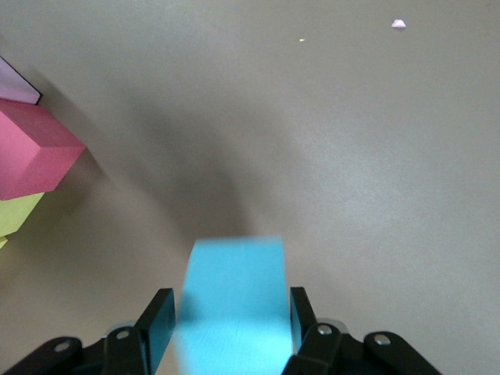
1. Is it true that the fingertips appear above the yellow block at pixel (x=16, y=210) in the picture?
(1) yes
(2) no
(2) no
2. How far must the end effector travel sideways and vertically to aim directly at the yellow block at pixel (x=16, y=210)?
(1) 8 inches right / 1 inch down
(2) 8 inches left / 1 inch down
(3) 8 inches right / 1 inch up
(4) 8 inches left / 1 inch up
(4) 8 inches left / 1 inch up
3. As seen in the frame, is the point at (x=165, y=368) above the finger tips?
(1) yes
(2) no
(2) no
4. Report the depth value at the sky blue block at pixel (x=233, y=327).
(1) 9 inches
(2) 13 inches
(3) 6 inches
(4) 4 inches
(3) 6 inches
